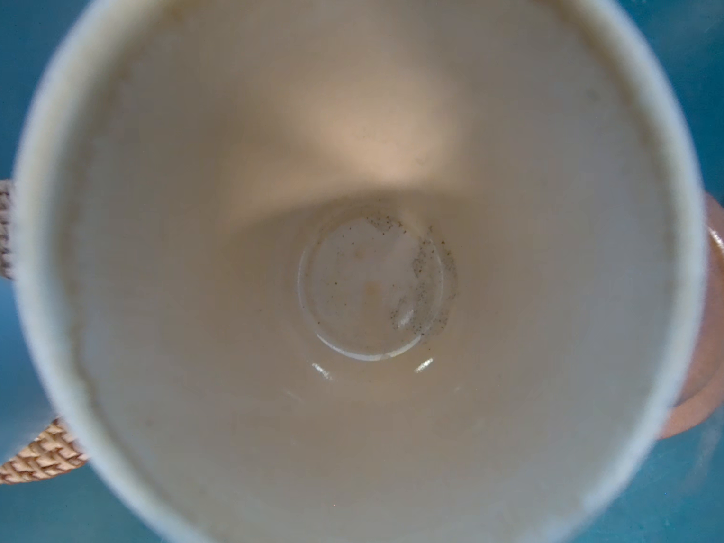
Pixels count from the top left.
Estimate the true distance between pixel [82, 515] and pixel [711, 64].

33.2 cm.

Which has the larger distance to the camera, pixel [711, 64] or pixel [82, 515]?

Pixel [711, 64].

Camera distance of pixel [5, 539]?

12.1 cm.

